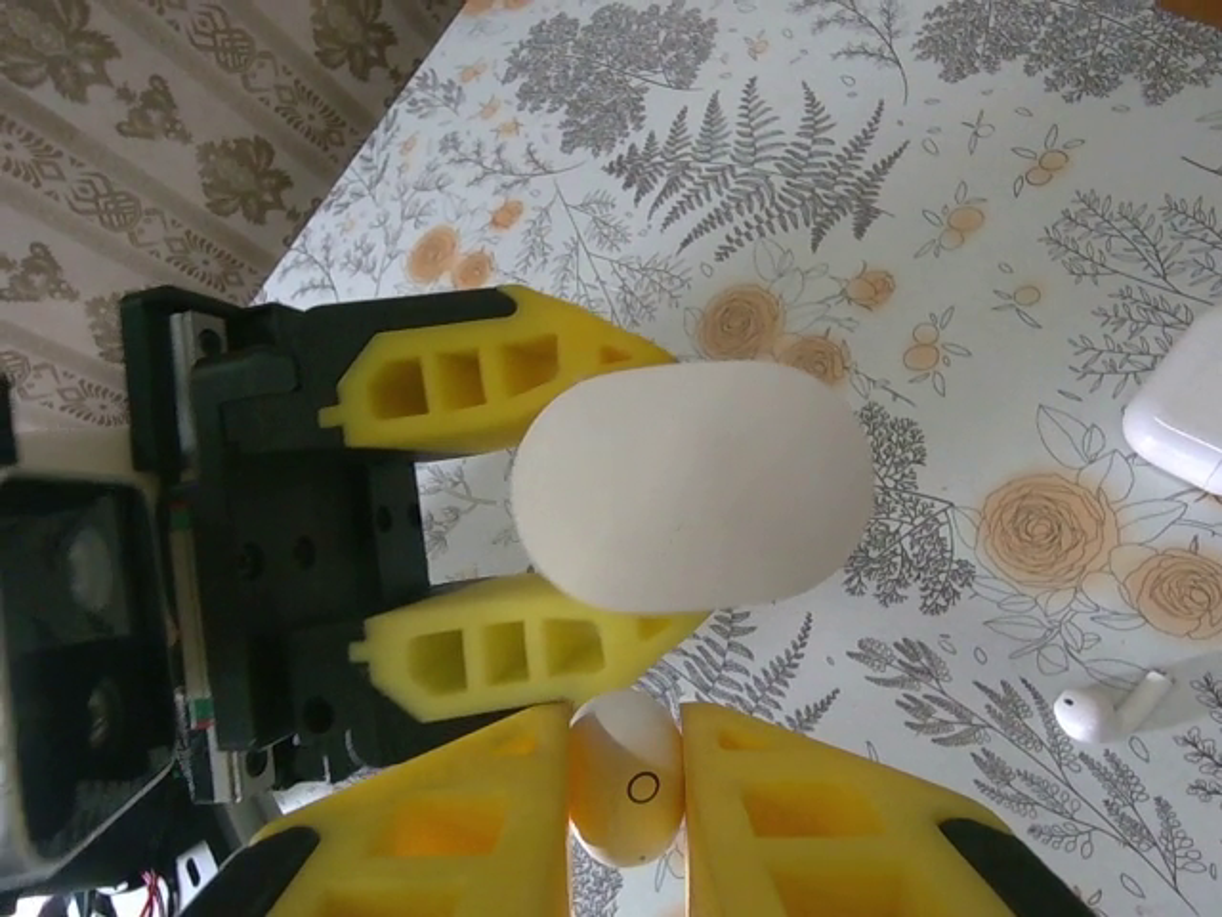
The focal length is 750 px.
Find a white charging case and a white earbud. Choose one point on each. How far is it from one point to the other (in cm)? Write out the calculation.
White charging case: at (1173, 415), depth ≈ 22.3 cm
White earbud: at (1089, 717), depth ≈ 21.6 cm
Gap in the image plane ≈ 9.4 cm
Depth gap = 22.3 - 21.6 = 0.7 cm
Total distance = sqrt(gap in the image plane^2 + depth gap^2) = sqrt(9.4^2 + 0.7^2) = 9.4 cm
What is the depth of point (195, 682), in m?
0.133
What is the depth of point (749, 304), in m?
0.332
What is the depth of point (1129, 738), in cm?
21.8
